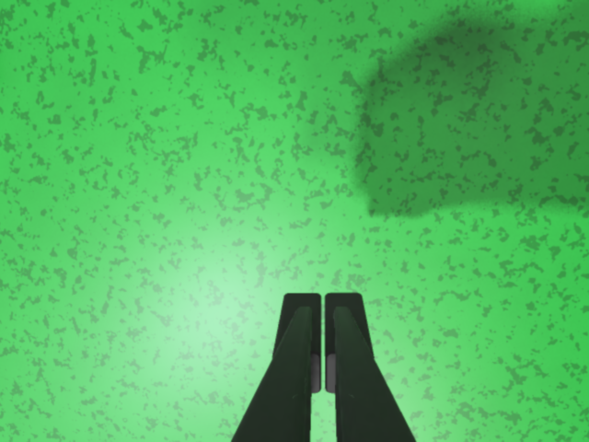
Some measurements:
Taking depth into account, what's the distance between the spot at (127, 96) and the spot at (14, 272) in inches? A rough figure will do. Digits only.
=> 4
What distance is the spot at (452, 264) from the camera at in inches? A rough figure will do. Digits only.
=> 6
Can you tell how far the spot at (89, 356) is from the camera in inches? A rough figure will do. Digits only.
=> 8
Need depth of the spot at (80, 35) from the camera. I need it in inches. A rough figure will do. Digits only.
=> 7
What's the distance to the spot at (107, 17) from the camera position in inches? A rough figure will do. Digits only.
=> 6
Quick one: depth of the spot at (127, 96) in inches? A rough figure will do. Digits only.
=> 7
